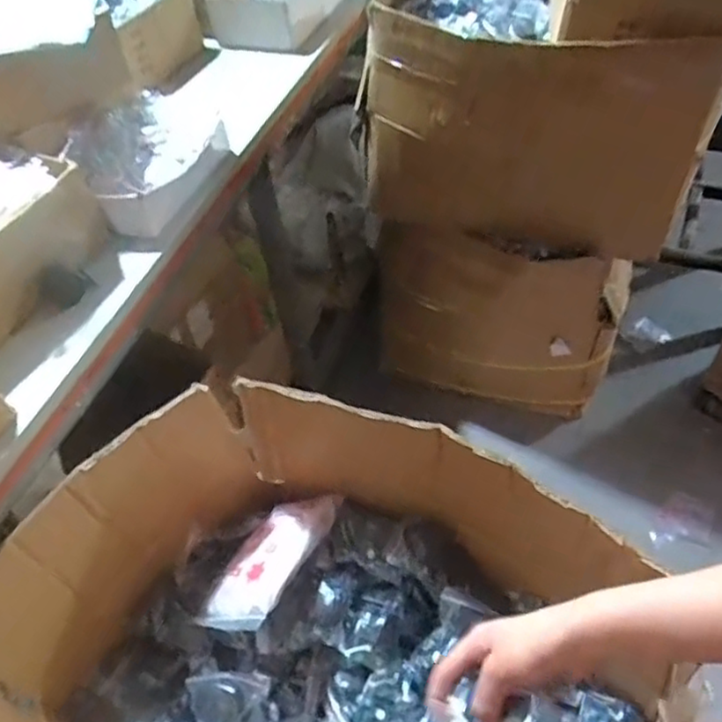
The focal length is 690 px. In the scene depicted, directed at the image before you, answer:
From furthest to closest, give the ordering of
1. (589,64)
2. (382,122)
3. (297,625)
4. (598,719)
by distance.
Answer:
(382,122), (589,64), (297,625), (598,719)

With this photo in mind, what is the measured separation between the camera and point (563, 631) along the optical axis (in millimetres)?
534

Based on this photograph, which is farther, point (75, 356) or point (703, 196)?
point (703, 196)

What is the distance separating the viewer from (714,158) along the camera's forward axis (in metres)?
1.49

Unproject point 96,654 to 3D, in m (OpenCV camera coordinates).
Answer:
(-0.303, 0.337, 0.787)

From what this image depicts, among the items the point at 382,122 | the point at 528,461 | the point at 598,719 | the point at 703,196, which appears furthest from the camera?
the point at 703,196

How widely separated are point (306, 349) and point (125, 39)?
0.72m

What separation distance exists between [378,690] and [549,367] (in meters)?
0.92

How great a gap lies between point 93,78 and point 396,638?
783 mm

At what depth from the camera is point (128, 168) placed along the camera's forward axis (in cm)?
88.3

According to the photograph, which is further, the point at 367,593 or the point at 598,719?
the point at 367,593

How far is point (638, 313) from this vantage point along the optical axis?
1.94m

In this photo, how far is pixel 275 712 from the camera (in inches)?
30.42

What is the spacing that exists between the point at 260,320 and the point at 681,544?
100.9 cm

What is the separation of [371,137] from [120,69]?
0.48 meters

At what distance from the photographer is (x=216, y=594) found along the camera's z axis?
2.553 feet

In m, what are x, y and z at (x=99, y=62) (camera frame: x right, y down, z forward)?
(-0.322, -0.367, 0.844)

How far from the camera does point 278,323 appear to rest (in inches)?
61.26

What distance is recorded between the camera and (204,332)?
146.8cm

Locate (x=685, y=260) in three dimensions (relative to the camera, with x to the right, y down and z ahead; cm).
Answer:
(80.3, -24.9, 169.7)

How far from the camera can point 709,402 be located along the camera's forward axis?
4.924 ft

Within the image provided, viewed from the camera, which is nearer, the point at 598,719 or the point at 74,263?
the point at 598,719

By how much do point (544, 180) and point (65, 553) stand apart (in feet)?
3.50
